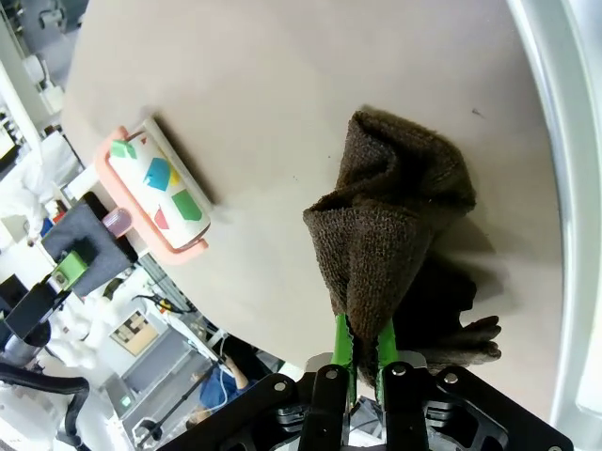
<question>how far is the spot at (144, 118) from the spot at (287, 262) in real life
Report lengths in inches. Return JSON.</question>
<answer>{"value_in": 7.7}</answer>
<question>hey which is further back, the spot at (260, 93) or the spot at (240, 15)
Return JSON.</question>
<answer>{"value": "spot at (260, 93)"}</answer>
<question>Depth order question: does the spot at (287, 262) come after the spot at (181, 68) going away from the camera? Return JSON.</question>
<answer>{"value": true}</answer>
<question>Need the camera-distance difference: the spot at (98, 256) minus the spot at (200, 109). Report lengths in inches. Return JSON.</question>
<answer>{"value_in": 2.3}</answer>
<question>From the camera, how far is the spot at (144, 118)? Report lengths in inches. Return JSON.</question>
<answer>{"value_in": 11.7}</answer>
